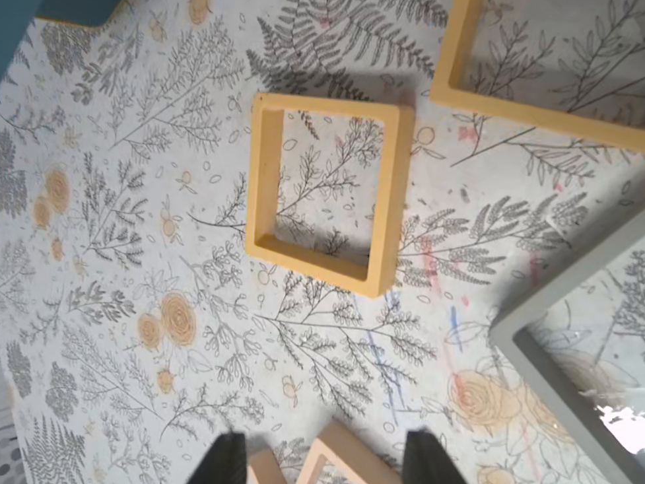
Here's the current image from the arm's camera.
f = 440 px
Prompt: Need to know how much deeper the surface at (168, 163) is than the surface at (525, 157).
Response: Looks like 12.9cm.

Prompt: What's the depth of the surface at (529, 51) in this frame?
Response: Roughly 18.3cm.

Prompt: If you measured from the camera, would the surface at (225, 305) or the surface at (22, 283) be closer?
Response: The surface at (225, 305) is nearer the lens.

Prompt: What depth would a depth sensor at the camera report for the surface at (498, 437)?
Response: Looks like 22.4cm.

Prompt: I want to know how far the surface at (532, 419) is from the camera.
Response: 21.3cm.

